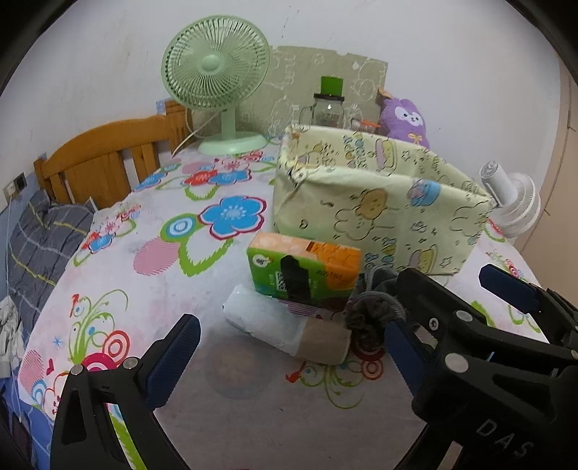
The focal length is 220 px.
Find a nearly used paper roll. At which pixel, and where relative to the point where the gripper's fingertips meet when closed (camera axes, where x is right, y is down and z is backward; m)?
(285, 329), offset (-0.003, 0.015, -0.007)

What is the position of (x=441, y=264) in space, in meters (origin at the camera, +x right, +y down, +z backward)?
(0.147, 0.012, -0.182)

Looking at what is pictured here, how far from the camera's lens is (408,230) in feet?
0.508

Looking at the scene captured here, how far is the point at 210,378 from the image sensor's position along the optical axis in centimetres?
12.3

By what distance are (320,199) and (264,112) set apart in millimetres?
553

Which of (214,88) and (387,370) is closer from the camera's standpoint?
(387,370)

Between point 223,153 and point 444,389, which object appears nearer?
point 444,389

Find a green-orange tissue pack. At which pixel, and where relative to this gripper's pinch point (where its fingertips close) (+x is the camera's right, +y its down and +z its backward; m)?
[303,264], offset (0.008, -0.028, -0.004)

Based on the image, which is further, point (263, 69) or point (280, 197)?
point (263, 69)

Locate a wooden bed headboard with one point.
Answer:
[105,159]

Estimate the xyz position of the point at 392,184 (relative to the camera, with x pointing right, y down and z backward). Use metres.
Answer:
(0.064, -0.043, -0.127)

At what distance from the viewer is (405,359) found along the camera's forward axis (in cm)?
7.4

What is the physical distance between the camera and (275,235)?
14.7cm

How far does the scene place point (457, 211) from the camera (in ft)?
0.462

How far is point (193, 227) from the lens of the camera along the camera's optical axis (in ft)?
0.790

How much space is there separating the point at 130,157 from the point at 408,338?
857 mm

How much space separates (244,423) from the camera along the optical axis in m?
0.103

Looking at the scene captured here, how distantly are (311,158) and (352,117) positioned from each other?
0.427 m

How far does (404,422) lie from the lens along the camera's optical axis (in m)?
0.100

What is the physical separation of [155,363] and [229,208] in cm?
23.3
